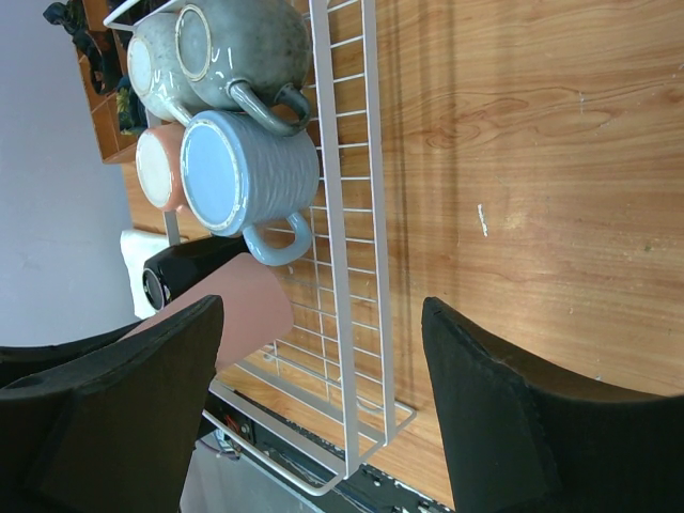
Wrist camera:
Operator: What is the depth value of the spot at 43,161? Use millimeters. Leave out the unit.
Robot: 749
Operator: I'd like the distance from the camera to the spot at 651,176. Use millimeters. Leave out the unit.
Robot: 247
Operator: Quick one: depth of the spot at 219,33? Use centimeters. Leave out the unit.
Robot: 29.3
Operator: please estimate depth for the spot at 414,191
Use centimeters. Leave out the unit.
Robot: 36.3
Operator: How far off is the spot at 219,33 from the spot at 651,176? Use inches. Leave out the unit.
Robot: 11.7
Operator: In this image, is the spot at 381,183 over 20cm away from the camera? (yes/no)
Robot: yes
